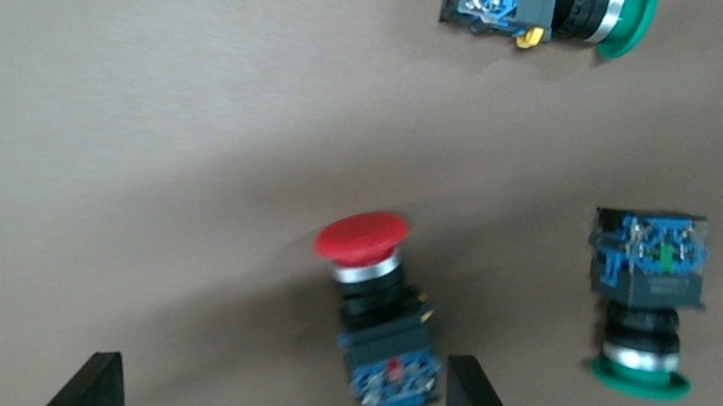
how do i move the hand so it points straight at the red button @ (362,238), left/right and up/down
Reply in plain English.
Answer:
I'd say 0.027 m to the right and 0.026 m up.
fingertips to the red button @ (362,238), forward component along the gripper's axis only? Reply in plain English.
Answer:
The red button @ (362,238): 0.057 m.
